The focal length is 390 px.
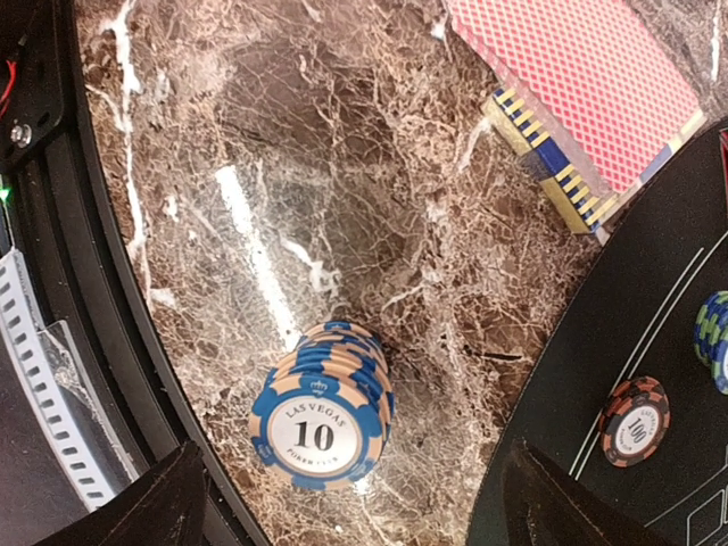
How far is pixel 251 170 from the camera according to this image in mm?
157

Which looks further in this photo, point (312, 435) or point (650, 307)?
point (650, 307)

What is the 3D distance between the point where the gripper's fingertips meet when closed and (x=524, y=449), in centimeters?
4.4

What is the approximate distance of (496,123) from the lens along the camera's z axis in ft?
0.453

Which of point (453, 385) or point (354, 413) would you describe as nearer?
point (354, 413)

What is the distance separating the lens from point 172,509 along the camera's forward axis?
0.074 meters

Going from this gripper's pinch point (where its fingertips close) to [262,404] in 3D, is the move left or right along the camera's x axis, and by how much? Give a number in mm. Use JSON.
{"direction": "left", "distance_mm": 26}

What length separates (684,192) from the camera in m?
0.136

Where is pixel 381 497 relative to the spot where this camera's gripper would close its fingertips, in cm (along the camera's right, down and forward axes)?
(1.3, 5.6, 7.3)

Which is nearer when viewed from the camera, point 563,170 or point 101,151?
point 563,170

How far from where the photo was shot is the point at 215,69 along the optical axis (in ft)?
0.505

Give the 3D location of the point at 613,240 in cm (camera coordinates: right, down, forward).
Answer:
(11.3, -1.4, 14.3)

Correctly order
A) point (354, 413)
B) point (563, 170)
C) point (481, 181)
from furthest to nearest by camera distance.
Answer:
1. point (481, 181)
2. point (563, 170)
3. point (354, 413)

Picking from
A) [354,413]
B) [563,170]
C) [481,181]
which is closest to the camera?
[354,413]

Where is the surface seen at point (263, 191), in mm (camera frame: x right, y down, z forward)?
(-38, -34, 157)

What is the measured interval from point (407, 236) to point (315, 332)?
54mm

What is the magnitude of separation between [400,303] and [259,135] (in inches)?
3.61

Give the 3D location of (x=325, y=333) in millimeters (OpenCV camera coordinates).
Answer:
(-10, 22, 139)

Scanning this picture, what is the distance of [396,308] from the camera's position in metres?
0.157

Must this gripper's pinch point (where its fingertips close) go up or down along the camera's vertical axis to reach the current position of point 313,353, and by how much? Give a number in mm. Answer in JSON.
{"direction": "up", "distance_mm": 28}

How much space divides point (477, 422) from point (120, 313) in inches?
6.99

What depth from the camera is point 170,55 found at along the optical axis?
15.5 centimetres

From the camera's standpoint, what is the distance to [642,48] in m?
0.102

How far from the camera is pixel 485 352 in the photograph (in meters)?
0.155

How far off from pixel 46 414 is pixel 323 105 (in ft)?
0.794

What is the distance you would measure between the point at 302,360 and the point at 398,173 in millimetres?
83

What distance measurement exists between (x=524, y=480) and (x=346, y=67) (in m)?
0.160
